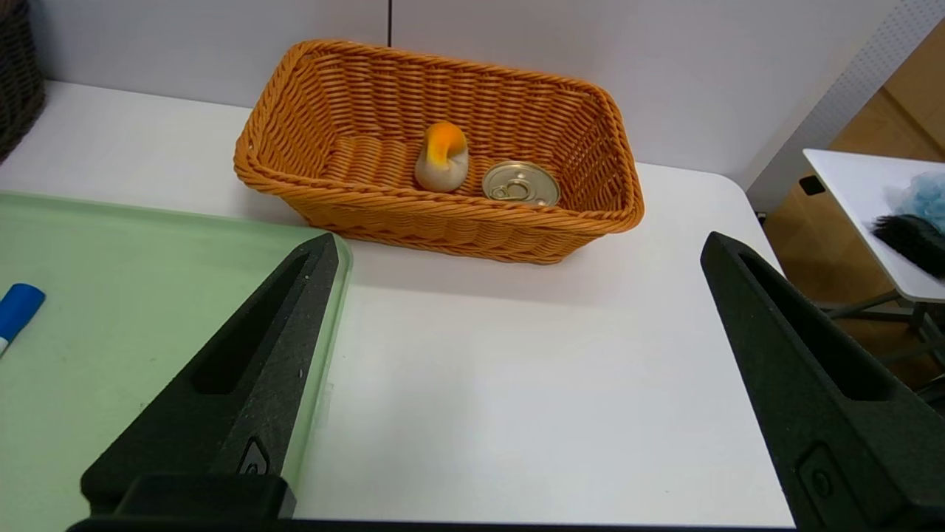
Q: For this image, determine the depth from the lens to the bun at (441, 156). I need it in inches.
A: Maybe 16.2 in.
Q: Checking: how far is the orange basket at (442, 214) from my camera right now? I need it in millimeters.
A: Looks like 329 mm.
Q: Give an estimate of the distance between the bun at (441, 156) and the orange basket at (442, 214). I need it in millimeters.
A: Roughly 103 mm in a straight line.
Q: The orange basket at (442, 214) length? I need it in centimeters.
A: It's about 29.8 cm long.
